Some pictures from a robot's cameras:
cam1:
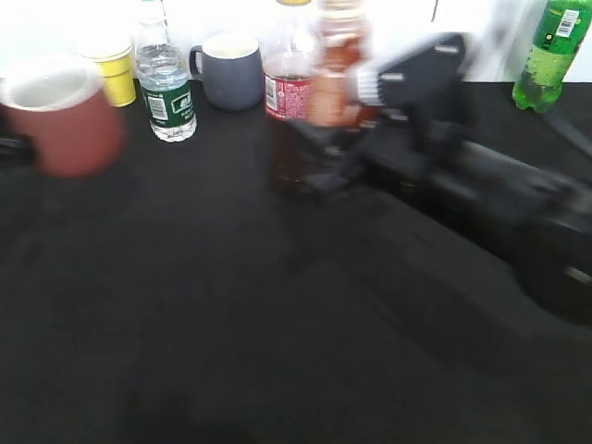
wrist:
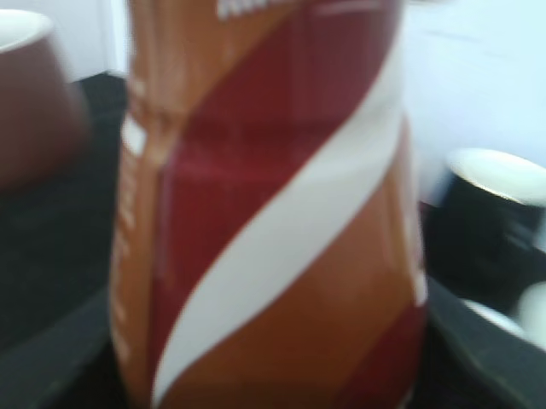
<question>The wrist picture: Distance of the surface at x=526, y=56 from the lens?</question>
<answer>43.4 centimetres</answer>
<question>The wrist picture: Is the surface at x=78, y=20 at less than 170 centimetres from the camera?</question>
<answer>yes</answer>
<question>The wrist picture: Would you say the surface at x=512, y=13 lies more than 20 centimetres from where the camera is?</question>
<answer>yes</answer>
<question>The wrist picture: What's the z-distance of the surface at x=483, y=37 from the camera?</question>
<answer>45.1 centimetres</answer>
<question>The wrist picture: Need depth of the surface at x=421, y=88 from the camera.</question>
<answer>50.7 centimetres</answer>
